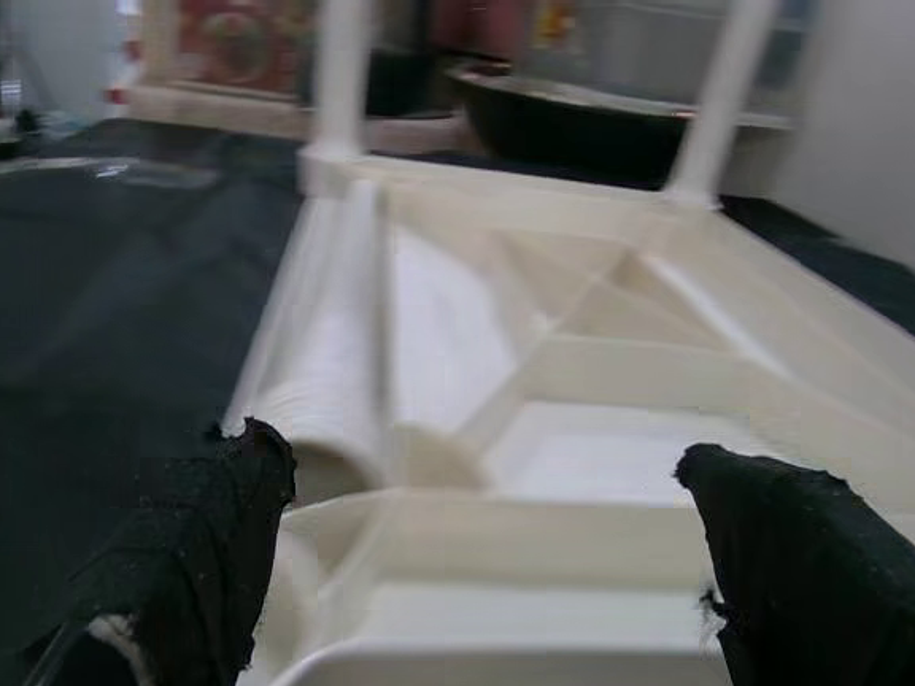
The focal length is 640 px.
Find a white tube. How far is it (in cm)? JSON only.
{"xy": [704, 151], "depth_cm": 55.7}
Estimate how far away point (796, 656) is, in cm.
7.4
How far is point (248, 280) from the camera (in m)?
0.375
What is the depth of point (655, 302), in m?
0.395
